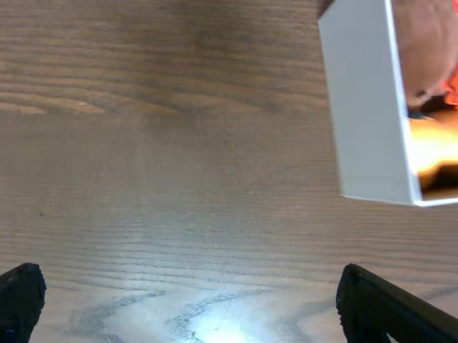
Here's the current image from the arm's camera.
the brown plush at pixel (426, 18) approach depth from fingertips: 19.8 cm.
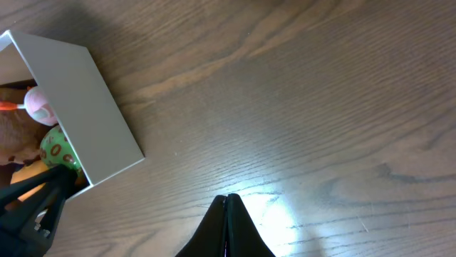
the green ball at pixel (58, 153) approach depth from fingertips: 15.5 cm.
